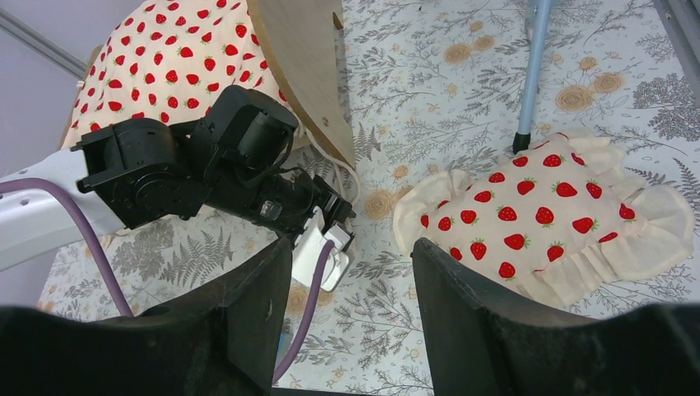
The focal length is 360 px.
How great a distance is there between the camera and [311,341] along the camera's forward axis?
0.456 metres

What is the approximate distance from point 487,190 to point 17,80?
993mm

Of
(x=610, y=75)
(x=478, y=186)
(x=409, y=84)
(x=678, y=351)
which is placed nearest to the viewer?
(x=678, y=351)

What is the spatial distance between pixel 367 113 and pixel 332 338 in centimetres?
33.6

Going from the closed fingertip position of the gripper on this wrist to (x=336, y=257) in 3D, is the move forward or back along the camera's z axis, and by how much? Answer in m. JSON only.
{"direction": "forward", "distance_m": 0.169}

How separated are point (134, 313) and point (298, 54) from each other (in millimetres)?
507

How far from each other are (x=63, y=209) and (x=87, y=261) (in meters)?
0.561

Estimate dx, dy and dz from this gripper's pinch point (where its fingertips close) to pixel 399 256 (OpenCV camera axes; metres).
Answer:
(0.060, 0.050, 0.304)

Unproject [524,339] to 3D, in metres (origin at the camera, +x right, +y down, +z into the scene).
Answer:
(0.025, 0.020, 0.052)

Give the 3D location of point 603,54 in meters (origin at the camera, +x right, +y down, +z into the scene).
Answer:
(0.318, -0.188, 0.449)

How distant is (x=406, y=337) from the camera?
1.354 ft

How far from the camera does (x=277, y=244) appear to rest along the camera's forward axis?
135 millimetres

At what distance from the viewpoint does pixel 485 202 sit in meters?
0.377

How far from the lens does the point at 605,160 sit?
37.1cm

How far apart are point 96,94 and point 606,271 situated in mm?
717

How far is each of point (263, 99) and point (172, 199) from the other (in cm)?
11.1

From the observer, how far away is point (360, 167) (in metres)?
0.529

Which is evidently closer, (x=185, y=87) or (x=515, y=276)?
(x=515, y=276)

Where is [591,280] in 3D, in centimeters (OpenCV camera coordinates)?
(23.3, 7.7, 34.6)

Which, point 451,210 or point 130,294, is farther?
point 130,294

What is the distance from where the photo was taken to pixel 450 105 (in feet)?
1.673

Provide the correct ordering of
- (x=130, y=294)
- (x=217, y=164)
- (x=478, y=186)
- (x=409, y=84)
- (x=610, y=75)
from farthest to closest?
(x=130, y=294) > (x=409, y=84) > (x=610, y=75) > (x=478, y=186) > (x=217, y=164)

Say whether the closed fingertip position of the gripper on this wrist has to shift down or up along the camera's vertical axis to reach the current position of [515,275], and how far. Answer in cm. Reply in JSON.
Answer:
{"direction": "down", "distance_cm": 5.5}

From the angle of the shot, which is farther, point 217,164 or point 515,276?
point 515,276

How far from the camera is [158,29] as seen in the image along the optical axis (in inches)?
20.40

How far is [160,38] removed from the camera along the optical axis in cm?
51.1

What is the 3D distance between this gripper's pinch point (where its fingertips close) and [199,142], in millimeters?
219
